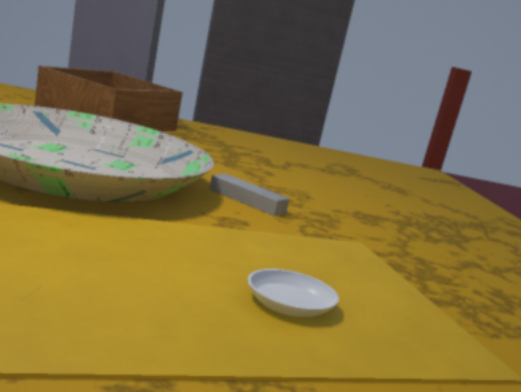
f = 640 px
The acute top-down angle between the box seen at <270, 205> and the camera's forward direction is 58 deg.
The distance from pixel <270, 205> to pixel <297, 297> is 9in.
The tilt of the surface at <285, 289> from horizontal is 2 deg.
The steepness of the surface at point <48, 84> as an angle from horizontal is 90 deg.
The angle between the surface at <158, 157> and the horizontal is 40 deg.
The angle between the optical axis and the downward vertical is 76 deg.
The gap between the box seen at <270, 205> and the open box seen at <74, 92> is 9in.
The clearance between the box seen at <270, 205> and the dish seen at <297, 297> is 8in.
